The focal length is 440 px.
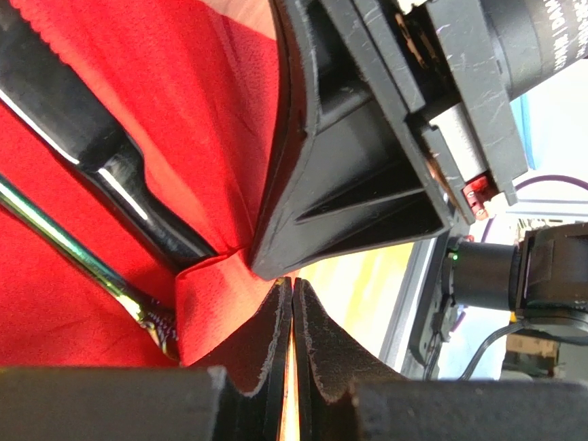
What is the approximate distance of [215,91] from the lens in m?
0.163

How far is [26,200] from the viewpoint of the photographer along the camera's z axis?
0.109m

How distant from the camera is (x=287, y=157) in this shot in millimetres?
141

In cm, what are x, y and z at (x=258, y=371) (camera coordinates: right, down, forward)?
(-0.6, 2.5, 7.2)

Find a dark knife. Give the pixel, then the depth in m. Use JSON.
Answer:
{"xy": [58, 128], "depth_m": 0.114}

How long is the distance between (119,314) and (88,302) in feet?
0.037

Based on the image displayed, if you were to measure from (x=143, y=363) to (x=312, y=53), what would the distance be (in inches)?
4.23

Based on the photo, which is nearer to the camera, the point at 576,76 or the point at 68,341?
the point at 68,341

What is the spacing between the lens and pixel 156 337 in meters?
0.145

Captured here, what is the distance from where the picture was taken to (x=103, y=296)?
12.9cm

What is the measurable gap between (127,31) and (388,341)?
0.282m

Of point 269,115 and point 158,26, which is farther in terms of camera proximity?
point 269,115

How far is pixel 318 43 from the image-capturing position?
113 millimetres

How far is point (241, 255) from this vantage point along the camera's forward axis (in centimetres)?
17.5

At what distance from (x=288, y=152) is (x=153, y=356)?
0.080 m

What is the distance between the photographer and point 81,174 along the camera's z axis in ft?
0.393

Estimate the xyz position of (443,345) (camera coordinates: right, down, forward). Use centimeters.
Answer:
(15.3, 12.8, 44.7)

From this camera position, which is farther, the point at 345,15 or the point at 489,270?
the point at 489,270
